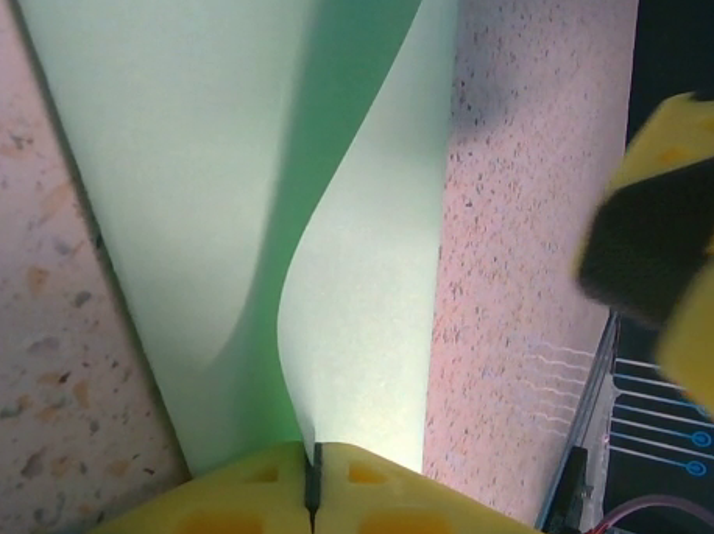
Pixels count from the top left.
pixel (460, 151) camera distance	16.2 centimetres
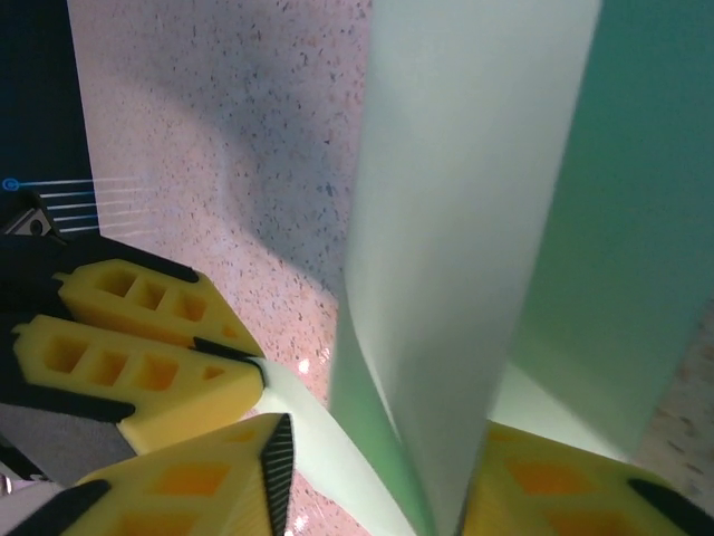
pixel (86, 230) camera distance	65.9 centimetres
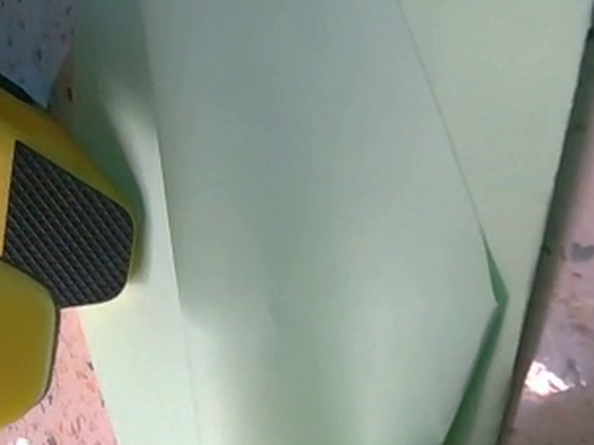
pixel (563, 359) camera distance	7.1 centimetres
